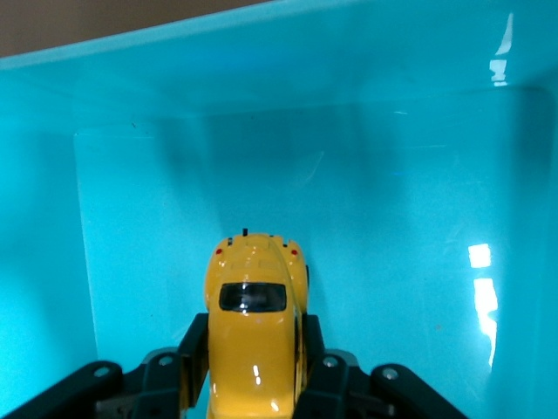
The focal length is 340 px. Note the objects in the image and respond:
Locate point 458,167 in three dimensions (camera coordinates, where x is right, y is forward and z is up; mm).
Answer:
(90, 170, 22)

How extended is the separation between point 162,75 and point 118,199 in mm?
127

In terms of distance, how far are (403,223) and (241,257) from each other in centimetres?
9.4

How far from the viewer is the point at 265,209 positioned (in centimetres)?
20.9

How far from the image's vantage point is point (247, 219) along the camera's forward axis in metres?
0.21

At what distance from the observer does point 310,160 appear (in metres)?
0.20

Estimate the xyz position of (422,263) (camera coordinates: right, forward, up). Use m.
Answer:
(0.077, 0.183, -0.028)

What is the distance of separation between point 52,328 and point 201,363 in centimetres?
16.8

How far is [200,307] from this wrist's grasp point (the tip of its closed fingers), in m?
0.09

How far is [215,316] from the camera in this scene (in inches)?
5.10

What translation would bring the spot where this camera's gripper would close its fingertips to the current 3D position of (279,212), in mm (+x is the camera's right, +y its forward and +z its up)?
(10, 42, 59)

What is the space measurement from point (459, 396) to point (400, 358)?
3.6 cm

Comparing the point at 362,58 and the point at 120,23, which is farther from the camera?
the point at 120,23

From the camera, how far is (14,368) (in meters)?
0.22

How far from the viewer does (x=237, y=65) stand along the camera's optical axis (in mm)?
145

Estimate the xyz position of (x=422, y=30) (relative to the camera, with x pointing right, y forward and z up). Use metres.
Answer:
(0.050, 0.119, 0.064)

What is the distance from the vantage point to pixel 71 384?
10.2 cm

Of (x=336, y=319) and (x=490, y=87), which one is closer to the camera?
(x=490, y=87)

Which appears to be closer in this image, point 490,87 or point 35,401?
point 35,401

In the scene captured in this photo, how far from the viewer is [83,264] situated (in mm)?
266

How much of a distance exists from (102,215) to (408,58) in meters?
0.23

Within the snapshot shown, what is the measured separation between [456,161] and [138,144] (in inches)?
7.90

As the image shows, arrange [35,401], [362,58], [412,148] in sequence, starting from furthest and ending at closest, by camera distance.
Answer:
[412,148] > [362,58] > [35,401]

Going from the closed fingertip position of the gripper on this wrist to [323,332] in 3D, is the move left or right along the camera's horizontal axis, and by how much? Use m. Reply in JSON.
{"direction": "right", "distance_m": 0.037}

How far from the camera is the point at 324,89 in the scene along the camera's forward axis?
0.569 ft

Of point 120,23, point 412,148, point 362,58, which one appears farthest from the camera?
point 120,23

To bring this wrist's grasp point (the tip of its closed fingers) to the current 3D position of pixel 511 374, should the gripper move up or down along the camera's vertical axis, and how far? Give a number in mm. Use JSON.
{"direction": "down", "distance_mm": 26}
